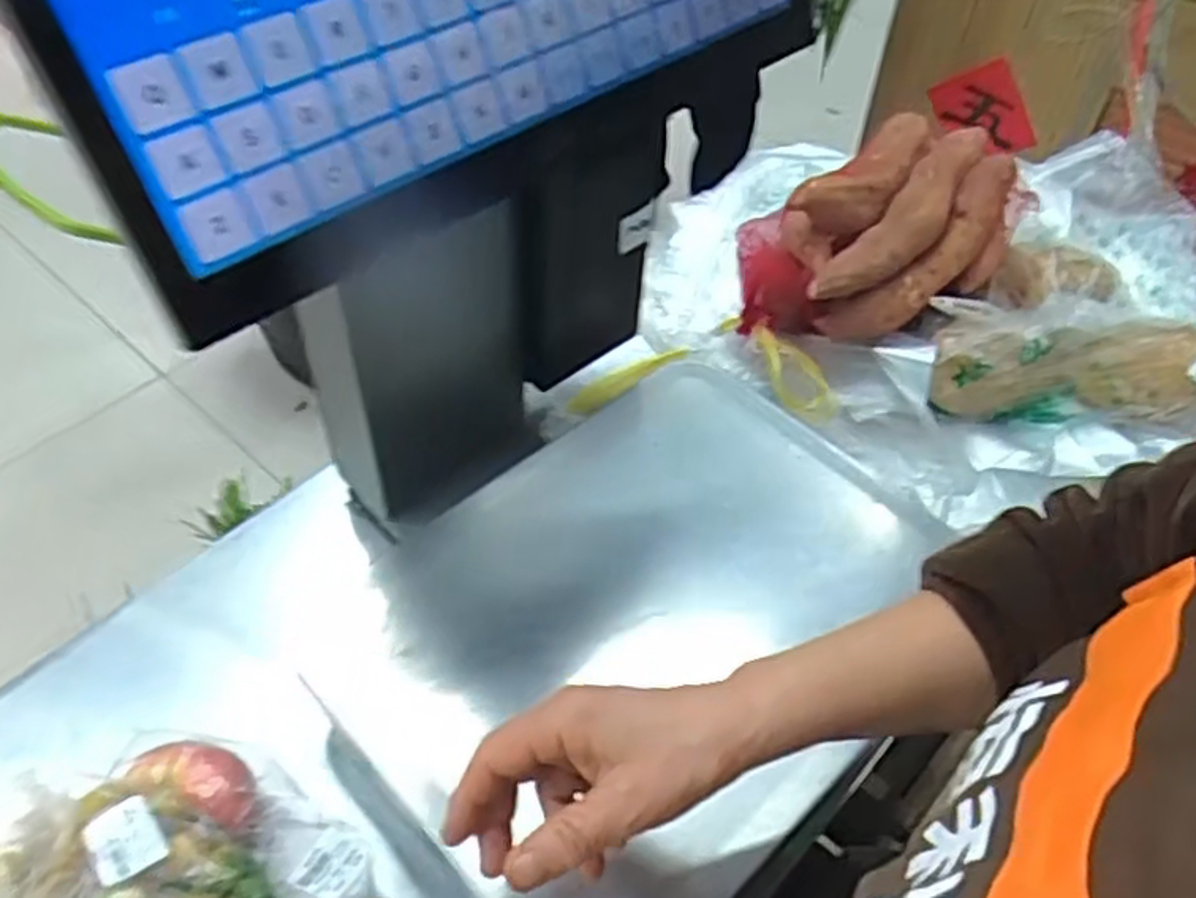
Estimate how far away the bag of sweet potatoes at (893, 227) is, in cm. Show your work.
Opposite edges: (773, 229), (1006, 229)
True size ≈ 20.3 cm
Apparent size = 1006 − 773 = 233 px
Focal length ≈ 940 px
Depth = focal length × true size ÷ apparent size = 940 × 20.3 ÷ 233 = 81.9 cm
